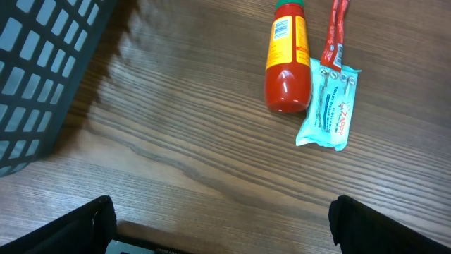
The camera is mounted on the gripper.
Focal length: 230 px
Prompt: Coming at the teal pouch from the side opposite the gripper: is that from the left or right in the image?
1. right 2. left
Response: 1. right

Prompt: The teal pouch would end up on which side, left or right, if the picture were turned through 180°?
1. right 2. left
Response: 2. left

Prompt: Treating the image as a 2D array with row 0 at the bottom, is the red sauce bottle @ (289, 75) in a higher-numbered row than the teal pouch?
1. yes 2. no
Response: 1. yes

